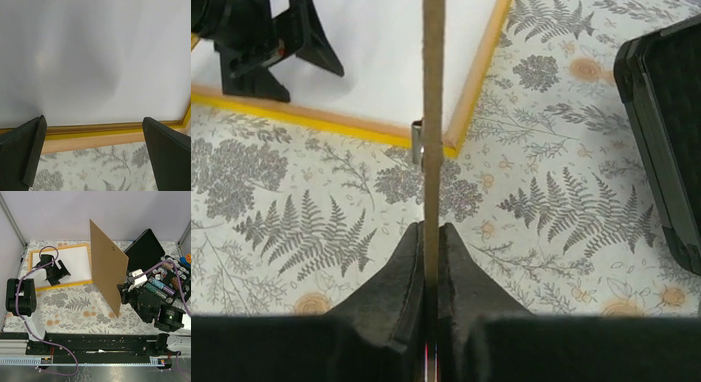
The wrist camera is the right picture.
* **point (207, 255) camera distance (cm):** 49.3
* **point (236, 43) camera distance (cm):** 46.4
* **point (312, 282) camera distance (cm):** 47.1
